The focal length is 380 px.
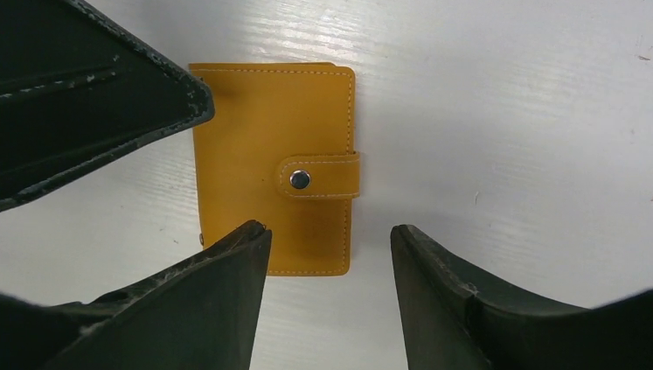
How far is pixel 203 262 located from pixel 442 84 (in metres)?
0.143

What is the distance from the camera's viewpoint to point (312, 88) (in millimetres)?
176

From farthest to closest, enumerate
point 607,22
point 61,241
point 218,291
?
point 61,241 → point 607,22 → point 218,291

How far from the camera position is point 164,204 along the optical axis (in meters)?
0.207

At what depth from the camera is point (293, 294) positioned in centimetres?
21.5

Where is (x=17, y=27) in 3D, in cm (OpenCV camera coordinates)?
(-7.6, -3.9, 9.4)

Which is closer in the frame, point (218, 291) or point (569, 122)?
point (218, 291)

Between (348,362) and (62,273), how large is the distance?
175 mm

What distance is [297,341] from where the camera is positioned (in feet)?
0.728

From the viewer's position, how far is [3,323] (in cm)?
3.6

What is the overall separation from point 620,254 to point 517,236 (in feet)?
0.188

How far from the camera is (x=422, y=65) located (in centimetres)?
18.4

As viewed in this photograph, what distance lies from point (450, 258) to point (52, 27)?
0.123 meters

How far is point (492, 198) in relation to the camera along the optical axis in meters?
0.197

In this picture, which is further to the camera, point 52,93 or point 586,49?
point 586,49

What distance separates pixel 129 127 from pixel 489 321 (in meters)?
0.114

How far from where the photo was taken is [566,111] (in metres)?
0.185

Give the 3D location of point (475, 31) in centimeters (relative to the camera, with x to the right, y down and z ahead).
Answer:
(7.2, -7.4, 17.9)

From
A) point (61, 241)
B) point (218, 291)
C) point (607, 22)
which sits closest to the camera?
point (218, 291)

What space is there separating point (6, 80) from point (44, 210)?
14.7 cm

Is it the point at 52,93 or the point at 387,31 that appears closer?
the point at 52,93

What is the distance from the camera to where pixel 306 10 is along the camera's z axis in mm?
182

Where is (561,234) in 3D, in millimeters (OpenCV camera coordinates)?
(127, 27, 199)
